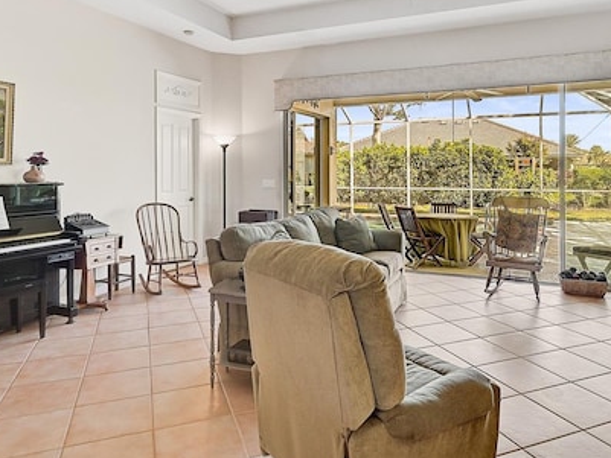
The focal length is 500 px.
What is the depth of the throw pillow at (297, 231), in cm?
414.8
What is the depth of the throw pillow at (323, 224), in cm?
475.4
